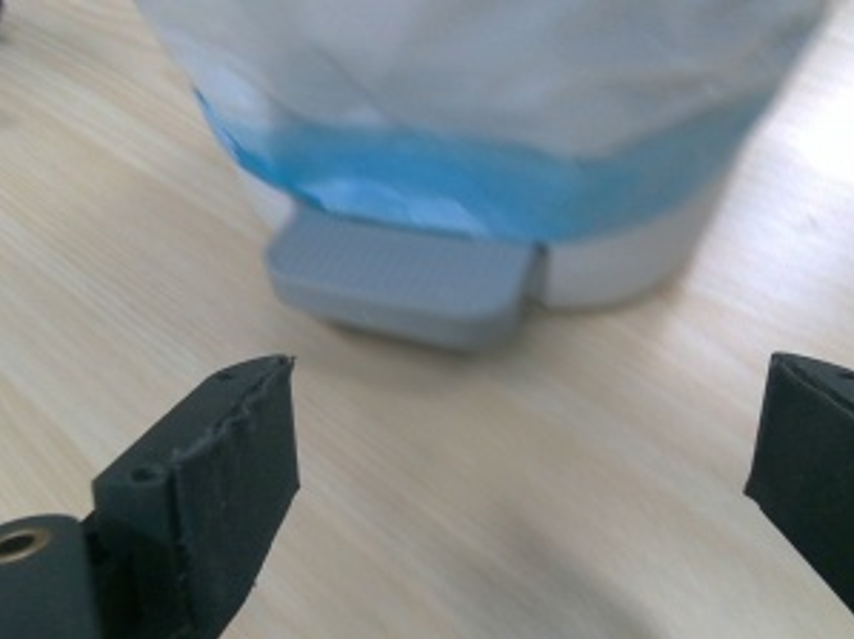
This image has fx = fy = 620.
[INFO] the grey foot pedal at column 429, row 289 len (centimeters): 7
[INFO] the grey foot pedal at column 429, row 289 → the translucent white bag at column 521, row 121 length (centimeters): 4
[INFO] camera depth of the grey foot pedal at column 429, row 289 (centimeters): 15
